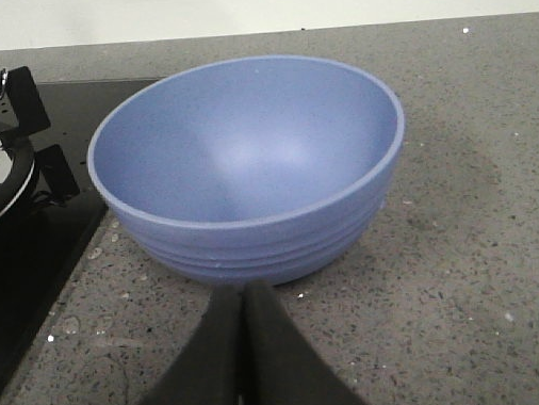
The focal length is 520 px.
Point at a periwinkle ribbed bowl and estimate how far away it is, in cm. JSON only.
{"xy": [245, 169], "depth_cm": 31.9}
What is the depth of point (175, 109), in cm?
30.0
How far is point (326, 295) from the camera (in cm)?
25.3
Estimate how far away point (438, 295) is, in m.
0.244
